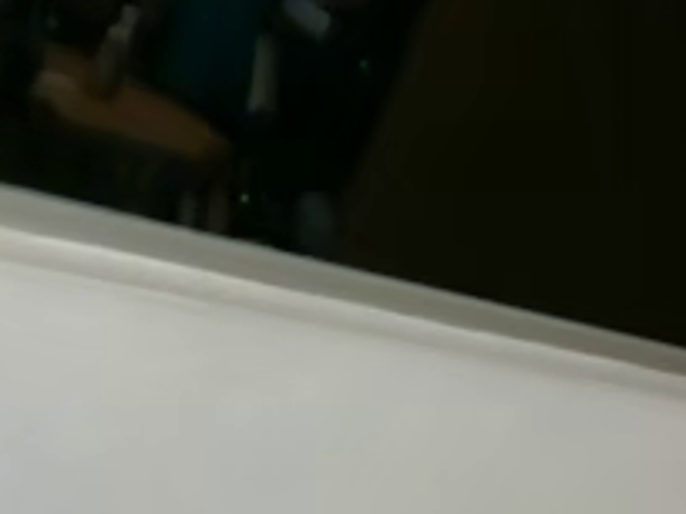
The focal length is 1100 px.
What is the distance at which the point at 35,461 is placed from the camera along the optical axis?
64.2 cm

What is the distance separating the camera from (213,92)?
2.455 feet

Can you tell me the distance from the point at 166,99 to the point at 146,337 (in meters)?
0.174

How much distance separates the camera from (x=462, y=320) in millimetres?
782

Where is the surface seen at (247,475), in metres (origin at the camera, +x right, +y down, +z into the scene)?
(-0.065, 0.148, 0.726)

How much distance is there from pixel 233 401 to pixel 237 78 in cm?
22.0

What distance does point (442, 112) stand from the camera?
2.751 ft

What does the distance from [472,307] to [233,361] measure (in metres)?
0.205

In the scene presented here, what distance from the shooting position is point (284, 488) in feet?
2.444

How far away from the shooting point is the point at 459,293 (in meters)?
0.821

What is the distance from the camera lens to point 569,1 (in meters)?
0.859

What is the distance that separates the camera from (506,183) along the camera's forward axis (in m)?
0.882

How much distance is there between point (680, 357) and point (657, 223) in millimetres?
119

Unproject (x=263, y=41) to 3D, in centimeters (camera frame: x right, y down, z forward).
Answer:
(-5.4, -14.4, 75.7)

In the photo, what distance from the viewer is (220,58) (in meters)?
0.745

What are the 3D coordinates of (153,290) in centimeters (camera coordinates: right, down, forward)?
(-11.1, 2.1, 63.6)
